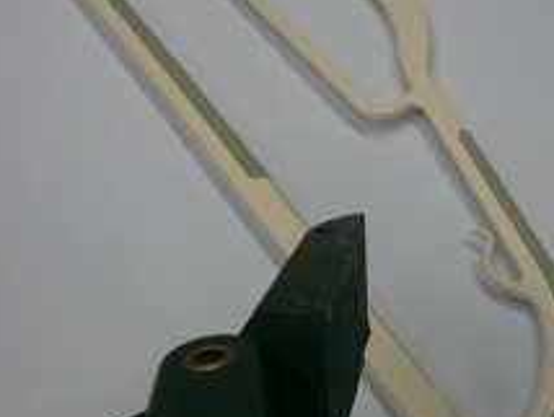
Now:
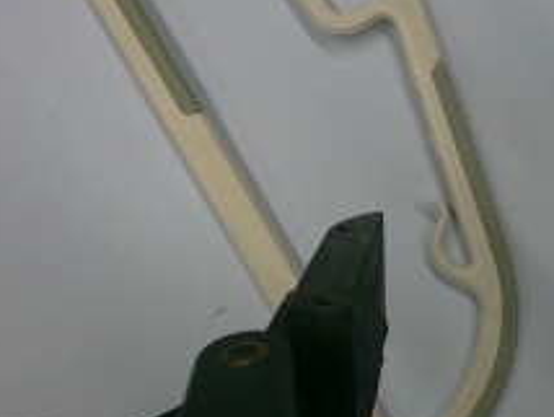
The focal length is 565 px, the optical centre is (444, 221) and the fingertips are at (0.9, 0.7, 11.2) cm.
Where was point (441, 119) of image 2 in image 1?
[473, 168]
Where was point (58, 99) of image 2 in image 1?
[130, 178]
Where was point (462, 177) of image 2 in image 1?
[498, 209]
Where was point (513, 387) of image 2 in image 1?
out of view
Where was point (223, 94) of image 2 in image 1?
[282, 171]
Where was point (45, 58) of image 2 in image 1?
[120, 149]
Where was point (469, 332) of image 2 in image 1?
[533, 340]
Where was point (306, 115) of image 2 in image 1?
[355, 178]
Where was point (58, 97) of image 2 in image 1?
[130, 176]
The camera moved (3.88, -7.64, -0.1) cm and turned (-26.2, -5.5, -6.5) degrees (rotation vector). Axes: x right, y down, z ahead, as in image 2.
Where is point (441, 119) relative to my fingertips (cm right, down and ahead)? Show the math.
Same point in image 1: (473, 168)
Lens distortion: small
Corrected for the turn = (473, 168) rotated by (26.2, 5.5, 6.5) degrees = (562, -120)
Shift in y = -120 - 119 = -239 px
Pixels from centre = -120 - 221 = -341 px
Depth = (focal length · move down - pixels from centre · move ahead) / shift = (565 · (-7.64) - (-341) · (-0.1)) / (-239) = (-4316.6 - 34.1) / (-239) = -4350.7 / (-239) = 18.2 cm
Right of the camera = (x - centre x) · depth / focal length = (441 - 444) · 18.2 / 565 = -0.1 cm
Down from the camera = (y - centre y) · depth / focal length = (119 - 221) · 18.2 / 565 = -3.3 cm
Offset = (right, down, depth) - fingertips = (-0.1, -3.3, 18.2) - (0.9, 0.7, 11.2) = (-1.0, -4.0, 7.0) cm
Is that point where the fingertips would close? no
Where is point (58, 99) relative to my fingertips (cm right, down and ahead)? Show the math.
Same point in image 1: (130, 178)
Lens distortion: small
Corrected for the turn = (130, 178) rotated by (26.2, 5.5, 6.5) degrees = (176, -141)
Shift in y = -141 - 99 = -240 px
Pixels from centre = -141 - 221 = -362 px
Depth = (focal length · move down - pixels from centre · move ahead) / shift = (565 · (-7.64) - (-362) · (-0.1)) / (-240) = (-4316.6 - 36.2) / (-240) = -4352.8 / (-240) = 18.1 cm
Right of the camera ≈ -12.5 cm
Down from the camera ≈ -4.0 cm
Offset = (right, down, depth) - fingertips = (-12.5, -4.0, 18.1) - (0.9, 0.7, 11.2) = (-13.4, -4.7, 6.9) cm
Is that point where the fingertips would close? no
